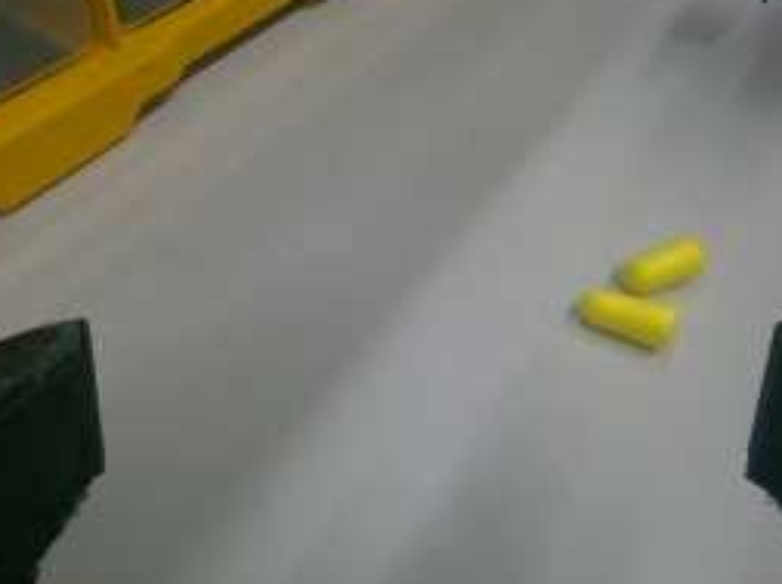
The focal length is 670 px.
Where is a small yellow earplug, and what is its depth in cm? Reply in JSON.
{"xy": [641, 319], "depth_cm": 18.4}
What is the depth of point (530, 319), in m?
0.20
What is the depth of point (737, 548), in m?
0.16
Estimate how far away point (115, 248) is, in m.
0.20
